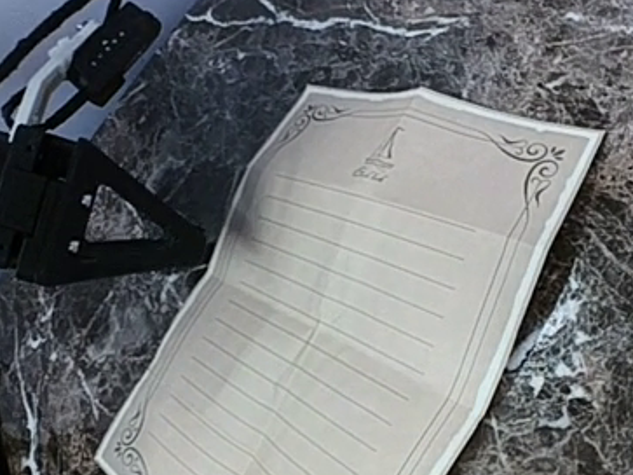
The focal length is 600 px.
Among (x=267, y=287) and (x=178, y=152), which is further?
(x=178, y=152)

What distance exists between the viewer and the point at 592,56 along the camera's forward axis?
0.244 metres

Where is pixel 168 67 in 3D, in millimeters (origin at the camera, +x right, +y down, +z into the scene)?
(-122, -142, 473)

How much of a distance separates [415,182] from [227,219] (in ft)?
0.404

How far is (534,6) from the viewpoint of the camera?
27.5cm

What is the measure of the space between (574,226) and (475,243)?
0.134 feet

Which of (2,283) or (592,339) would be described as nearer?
(592,339)

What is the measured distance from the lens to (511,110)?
25.9 centimetres

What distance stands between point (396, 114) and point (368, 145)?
2.1 cm

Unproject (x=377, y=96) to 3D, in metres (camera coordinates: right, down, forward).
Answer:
(0.032, -0.074, 0.310)

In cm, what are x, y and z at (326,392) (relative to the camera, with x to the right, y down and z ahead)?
(0.5, 6.7, 25.6)

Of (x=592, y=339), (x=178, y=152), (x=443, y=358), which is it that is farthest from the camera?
(x=178, y=152)

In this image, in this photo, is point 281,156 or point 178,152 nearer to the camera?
point 281,156

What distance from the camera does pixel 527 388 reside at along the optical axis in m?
0.206

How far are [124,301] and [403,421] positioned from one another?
0.720 ft

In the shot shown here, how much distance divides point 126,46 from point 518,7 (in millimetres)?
200

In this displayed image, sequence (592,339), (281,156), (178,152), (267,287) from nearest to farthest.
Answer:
(592,339) < (267,287) < (281,156) < (178,152)

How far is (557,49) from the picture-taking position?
257mm

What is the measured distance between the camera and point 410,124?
27.6 cm

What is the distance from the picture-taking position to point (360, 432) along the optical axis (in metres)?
0.238

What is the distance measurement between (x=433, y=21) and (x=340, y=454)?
22.9 cm

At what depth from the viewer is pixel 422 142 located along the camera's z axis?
267 mm

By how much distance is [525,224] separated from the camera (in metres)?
0.224
